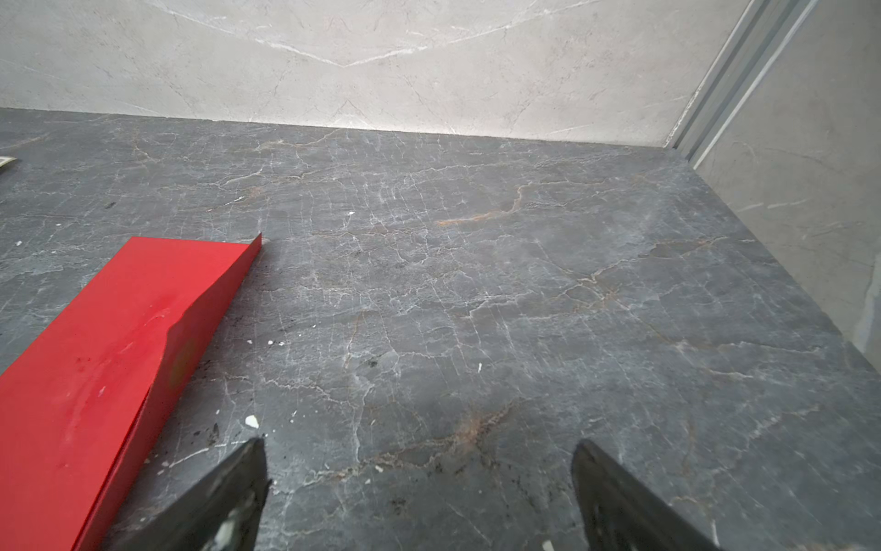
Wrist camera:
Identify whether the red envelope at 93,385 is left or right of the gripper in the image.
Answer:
Left.
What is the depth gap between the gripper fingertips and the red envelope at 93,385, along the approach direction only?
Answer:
About 7.5 centimetres.
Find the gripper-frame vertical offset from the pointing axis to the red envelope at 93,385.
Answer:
4.7 centimetres down.
